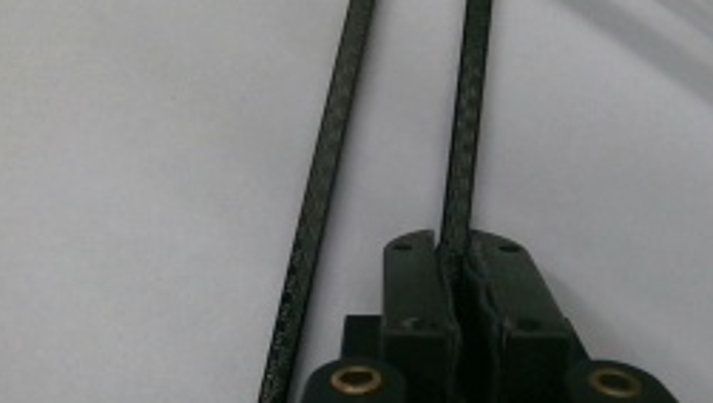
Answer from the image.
What's the depth to the point at (430, 262)?
The depth is 8.7 cm.

nearer the camera? the point at (441, 202) or the point at (416, 336)
The point at (416, 336) sits closer.

Any idea how far the point at (549, 157) is from the point at (129, 344)?
8.3 cm or so.

What is the true 3D distance from the point at (430, 262) to the point at (478, 168)?
About 3.6 cm.

is the point at (632, 211) further away than 20 cm from cam
(yes/no)
no

